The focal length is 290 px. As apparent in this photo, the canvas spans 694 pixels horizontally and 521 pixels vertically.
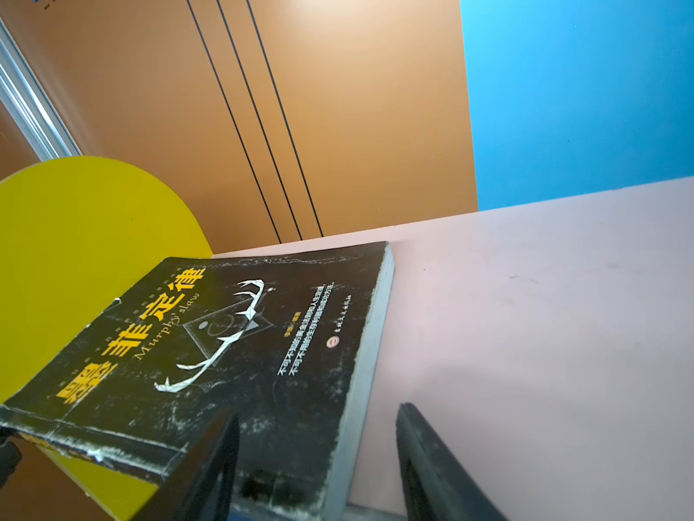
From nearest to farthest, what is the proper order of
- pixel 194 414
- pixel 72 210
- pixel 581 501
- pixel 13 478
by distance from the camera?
pixel 581 501, pixel 194 414, pixel 72 210, pixel 13 478

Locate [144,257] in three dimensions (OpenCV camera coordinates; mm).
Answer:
(-181, -2, 243)

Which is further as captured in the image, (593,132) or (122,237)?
(593,132)

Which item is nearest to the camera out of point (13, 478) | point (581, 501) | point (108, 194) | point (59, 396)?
point (581, 501)

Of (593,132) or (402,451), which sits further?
(593,132)

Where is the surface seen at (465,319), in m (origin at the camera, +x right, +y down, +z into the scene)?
(0.056, 0.027, 0.149)

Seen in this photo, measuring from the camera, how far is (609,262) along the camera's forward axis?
155mm

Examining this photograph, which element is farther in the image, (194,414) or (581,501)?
(194,414)

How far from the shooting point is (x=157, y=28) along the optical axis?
33.3 cm

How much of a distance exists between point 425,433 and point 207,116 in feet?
1.391

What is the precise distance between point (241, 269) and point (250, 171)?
0.235 meters

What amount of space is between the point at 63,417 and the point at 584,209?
1.006 ft

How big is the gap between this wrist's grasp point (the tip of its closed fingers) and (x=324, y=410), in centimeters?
0.7

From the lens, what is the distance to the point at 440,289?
0.172m

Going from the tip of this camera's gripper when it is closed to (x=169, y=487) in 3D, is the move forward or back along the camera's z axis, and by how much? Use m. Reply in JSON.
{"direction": "back", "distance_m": 0.035}

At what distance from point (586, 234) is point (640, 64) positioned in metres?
0.211

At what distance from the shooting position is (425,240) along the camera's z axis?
221mm

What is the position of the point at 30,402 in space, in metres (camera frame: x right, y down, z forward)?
(-0.173, 0.073, 0.144)

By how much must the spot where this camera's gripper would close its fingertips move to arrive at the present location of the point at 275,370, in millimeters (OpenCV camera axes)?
(-20, -4, 27)

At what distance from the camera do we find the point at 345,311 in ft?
0.468

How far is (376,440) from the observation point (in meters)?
0.110

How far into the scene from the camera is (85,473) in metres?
0.188

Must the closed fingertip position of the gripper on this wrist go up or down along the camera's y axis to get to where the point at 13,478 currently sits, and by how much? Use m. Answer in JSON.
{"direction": "down", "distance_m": 0.237}

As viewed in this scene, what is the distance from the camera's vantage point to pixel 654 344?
0.117 meters

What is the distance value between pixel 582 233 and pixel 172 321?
0.808 feet

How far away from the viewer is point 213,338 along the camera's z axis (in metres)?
0.151

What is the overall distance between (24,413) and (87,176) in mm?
156
